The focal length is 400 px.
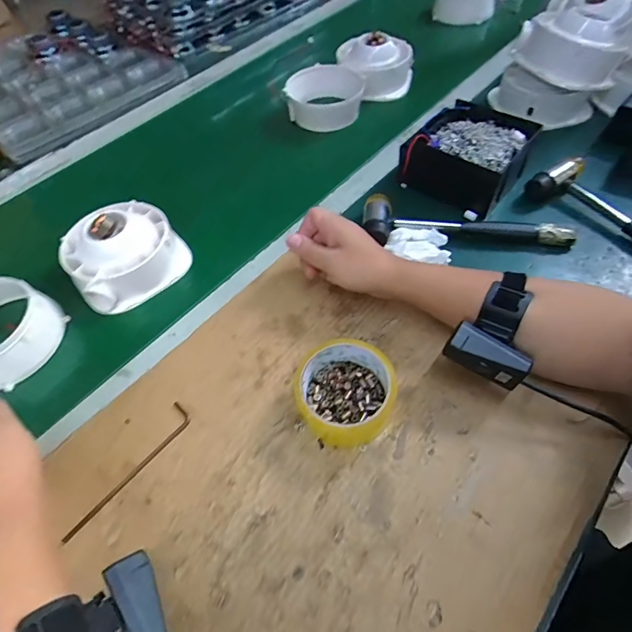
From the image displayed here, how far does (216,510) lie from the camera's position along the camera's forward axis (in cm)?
34.8

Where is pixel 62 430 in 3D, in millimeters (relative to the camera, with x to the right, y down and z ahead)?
(-248, 112, 390)

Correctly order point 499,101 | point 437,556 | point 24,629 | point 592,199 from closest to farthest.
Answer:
point 24,629, point 437,556, point 592,199, point 499,101

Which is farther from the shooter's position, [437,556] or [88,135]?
[88,135]

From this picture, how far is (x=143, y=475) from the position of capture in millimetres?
363

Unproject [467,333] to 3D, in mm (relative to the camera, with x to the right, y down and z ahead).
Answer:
(137, 15, 360)

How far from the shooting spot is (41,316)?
44.9 centimetres

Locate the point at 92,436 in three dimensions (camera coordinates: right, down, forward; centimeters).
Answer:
(-21.4, 11.5, 38.2)

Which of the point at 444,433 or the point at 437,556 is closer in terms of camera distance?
the point at 437,556

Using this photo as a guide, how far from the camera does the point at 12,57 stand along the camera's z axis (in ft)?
2.739

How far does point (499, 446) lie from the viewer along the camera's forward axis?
360 mm

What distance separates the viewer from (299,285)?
476 millimetres

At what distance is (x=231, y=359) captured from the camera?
1.399 ft

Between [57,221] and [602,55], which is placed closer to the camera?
[602,55]

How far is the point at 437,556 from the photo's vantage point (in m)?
0.314

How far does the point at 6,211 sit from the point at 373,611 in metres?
0.824

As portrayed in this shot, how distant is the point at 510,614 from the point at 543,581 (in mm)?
35

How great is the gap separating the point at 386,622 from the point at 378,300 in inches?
11.34

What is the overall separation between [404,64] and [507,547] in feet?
2.384

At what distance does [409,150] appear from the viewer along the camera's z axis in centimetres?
52.4

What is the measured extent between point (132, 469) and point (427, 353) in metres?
0.305

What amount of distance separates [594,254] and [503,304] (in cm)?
20.7

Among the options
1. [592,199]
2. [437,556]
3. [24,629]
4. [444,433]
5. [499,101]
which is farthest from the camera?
[499,101]
